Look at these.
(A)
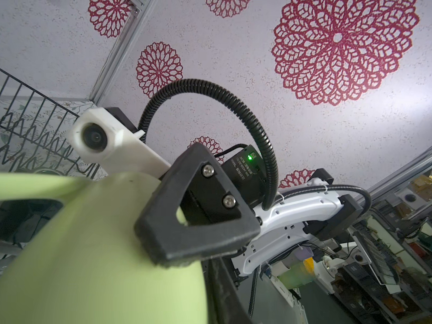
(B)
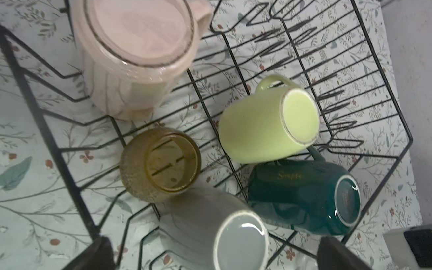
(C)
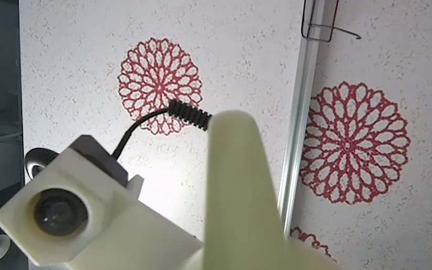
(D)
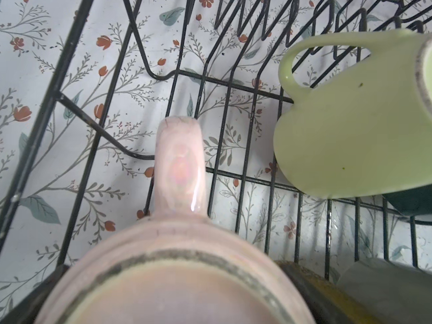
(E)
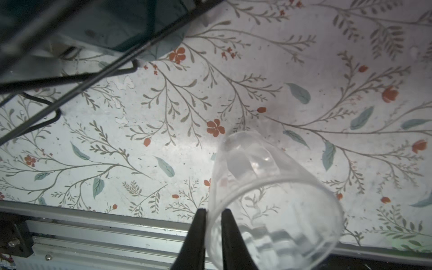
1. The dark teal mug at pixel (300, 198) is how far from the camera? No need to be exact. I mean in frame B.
approximately 23 centimeters
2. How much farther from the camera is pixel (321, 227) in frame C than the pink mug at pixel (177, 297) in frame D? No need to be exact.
59 centimeters
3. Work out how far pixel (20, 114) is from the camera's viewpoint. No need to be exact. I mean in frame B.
approximately 22 centimeters
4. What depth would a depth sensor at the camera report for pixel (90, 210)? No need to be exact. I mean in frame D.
approximately 18 centimeters
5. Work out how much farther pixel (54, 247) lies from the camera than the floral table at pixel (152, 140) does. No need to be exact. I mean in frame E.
approximately 7 centimeters
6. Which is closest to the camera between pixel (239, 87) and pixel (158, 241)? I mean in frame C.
pixel (158, 241)
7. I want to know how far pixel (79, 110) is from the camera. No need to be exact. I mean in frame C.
approximately 74 centimeters
